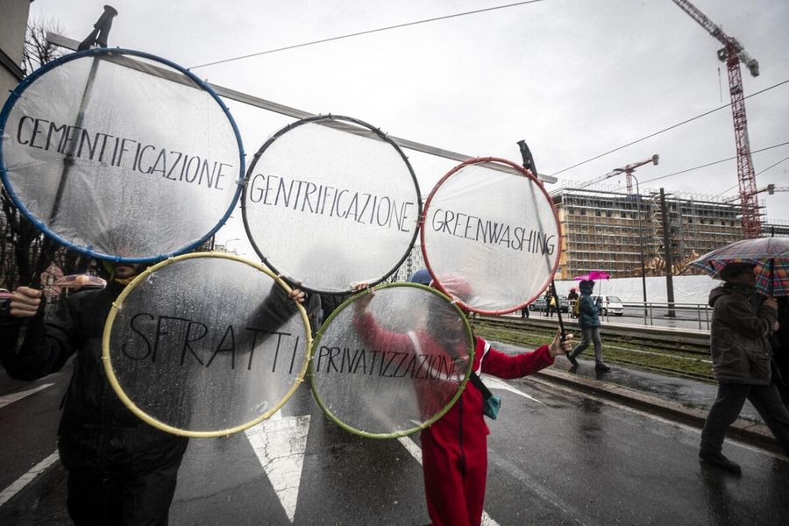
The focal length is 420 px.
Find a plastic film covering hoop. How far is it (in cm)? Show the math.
Pixel: (205, 344)
Endpoints: (102, 354), (310, 337)
Size in the image = √((310 - 102)² + (354 - 337)²) = 209 px
Real size ≈ 69.0 cm
Depth = focal length · real size / size in the image = 420 · 69.0 / 209 = 138.7 cm
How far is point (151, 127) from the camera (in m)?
1.343
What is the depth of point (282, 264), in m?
1.389
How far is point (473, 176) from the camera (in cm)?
157.2
